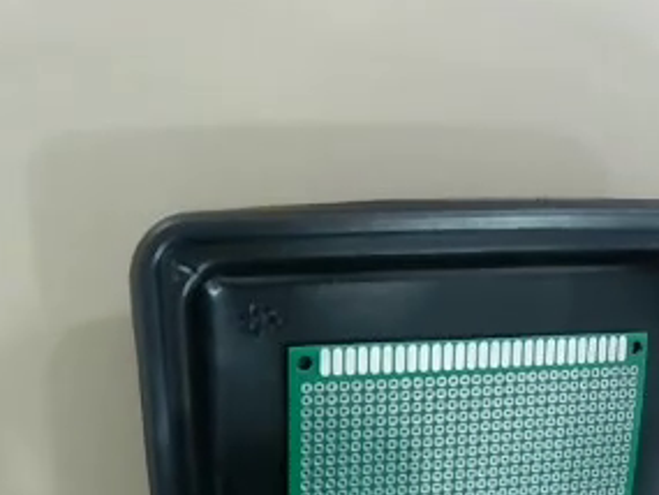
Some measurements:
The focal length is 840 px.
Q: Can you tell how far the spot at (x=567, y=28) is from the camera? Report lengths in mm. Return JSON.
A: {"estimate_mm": 168}
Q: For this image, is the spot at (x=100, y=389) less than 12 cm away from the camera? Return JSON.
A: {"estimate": false}
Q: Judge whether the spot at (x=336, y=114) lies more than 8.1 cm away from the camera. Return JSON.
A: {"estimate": true}
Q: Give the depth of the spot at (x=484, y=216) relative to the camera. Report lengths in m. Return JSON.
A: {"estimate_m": 0.136}
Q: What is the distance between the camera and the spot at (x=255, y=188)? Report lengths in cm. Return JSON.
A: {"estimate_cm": 15.8}
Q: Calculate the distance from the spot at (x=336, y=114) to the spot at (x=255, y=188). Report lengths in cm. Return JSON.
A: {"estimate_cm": 2.1}
